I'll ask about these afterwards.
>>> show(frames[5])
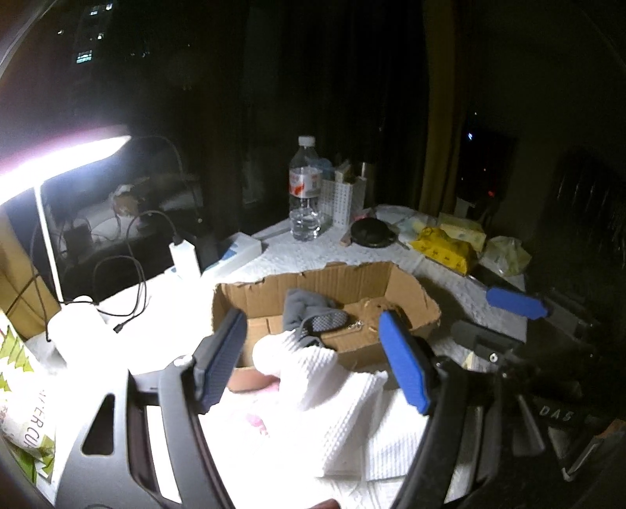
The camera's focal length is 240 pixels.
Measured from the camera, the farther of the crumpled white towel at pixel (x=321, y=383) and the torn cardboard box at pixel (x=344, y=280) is the torn cardboard box.
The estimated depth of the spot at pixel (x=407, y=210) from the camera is 23.6 inches.
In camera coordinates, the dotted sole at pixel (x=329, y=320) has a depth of 11.9 inches.
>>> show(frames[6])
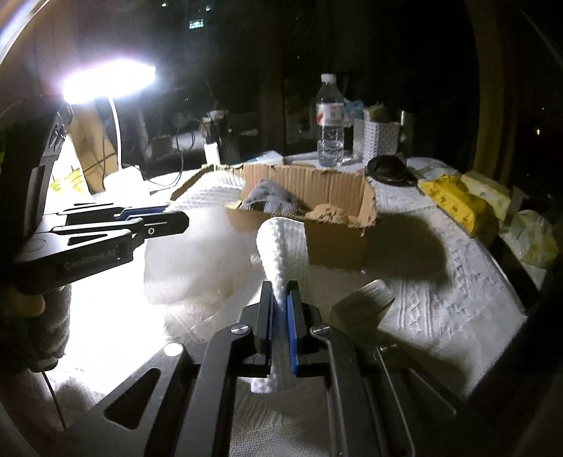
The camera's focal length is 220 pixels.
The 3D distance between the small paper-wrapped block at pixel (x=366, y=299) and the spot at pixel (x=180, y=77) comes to 23.7 inches.
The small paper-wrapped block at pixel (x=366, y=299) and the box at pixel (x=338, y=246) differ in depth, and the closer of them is the small paper-wrapped block.
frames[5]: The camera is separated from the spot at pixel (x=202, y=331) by 11.7 inches.
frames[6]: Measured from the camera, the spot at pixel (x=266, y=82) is 18.8 inches away.
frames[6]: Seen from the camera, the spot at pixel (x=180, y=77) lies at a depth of 16.2 inches.
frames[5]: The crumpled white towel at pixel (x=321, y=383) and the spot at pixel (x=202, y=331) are 7.8 inches apart.
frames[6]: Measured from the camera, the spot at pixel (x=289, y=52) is 17.0 inches away.
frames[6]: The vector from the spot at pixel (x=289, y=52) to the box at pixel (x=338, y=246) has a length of 20.9 inches.
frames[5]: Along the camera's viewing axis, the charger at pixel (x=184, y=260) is 13.1 inches out.
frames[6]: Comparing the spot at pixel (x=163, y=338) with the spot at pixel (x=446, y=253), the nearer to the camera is the spot at pixel (x=163, y=338).
